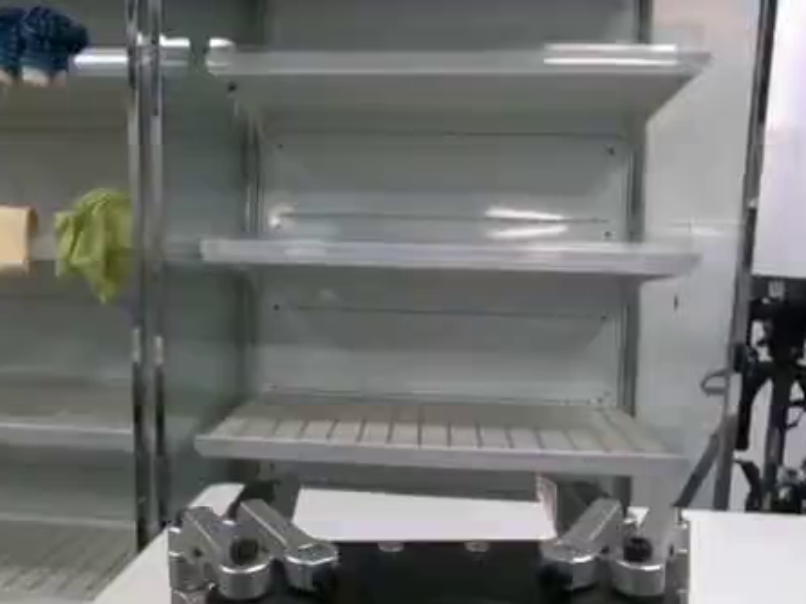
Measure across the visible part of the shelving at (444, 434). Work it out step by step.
True size: about 87.4 cm
Endpoints: (220, 424), (664, 445)
Size in the image = sqrt((664 - 220)^2 + (445 - 424)^2) = 444 px
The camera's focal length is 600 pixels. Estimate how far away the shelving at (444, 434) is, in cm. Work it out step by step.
Distance = focal length * true size / size in the image = 600 * 87.4 / 444 = 118.1 cm
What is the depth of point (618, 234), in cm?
140.3
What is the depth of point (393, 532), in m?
0.62
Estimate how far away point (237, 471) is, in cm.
139.0
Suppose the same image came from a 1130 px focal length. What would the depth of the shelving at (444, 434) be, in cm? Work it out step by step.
Distance = focal length * true size / size in the image = 1130 * 87.4 / 444 = 222.4 cm
